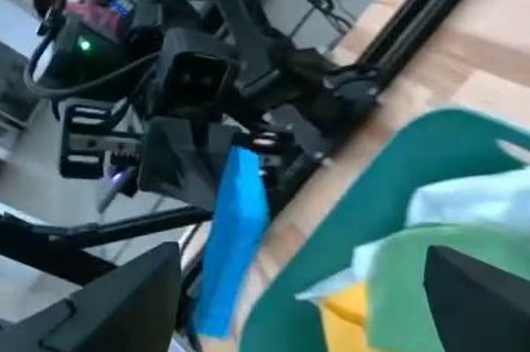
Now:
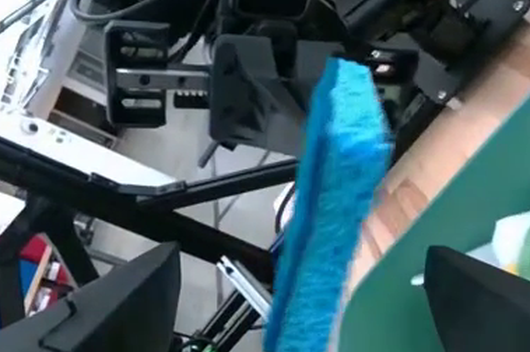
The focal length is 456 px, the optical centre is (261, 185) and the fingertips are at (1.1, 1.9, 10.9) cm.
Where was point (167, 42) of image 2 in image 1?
[110, 115]
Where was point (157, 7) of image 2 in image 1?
[101, 86]
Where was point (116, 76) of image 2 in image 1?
[69, 139]
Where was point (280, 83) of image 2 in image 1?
[196, 153]
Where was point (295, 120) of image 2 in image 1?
[207, 183]
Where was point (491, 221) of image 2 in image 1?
[349, 249]
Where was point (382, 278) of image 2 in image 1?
[272, 297]
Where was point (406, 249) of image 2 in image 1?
[291, 274]
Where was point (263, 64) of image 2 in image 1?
[184, 140]
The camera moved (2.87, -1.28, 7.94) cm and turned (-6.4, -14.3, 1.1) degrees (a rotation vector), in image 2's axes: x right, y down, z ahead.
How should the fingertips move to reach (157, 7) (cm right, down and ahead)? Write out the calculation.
In image 1: (101, 86)
Lens distortion: small
With the camera's turn undone = (101, 86) rotated by (6.4, 14.3, -1.1) degrees = (216, 40)
Disparity in x = 216 - 157 = 59 px
Pixels from centre = 216 - 261 = -45 px
Depth = (focal length * move right - pixels from centre * move ahead) / disparity = (456 * 2.87 - (-45) * 7.94) / 59 = (1308.72 - (-357.3)) / 59 = 1666.02 / 59 = 28.2 cm
Right of the camera = (x - centre x) * depth / focal length = (157 - 261) * 28.2 / 456 = -6.4 cm
Down from the camera = (y - centre y) * depth / focal length = (7 - 185) * 28.2 / 456 = -11.0 cm
From the fingertips = (right, down, depth) - fingertips = (-6.4, -11.0, 28.2) - (1.1, 1.9, 10.9) = (-7.5, -12.9, 17.3) cm
Is that point where the fingertips would close? no
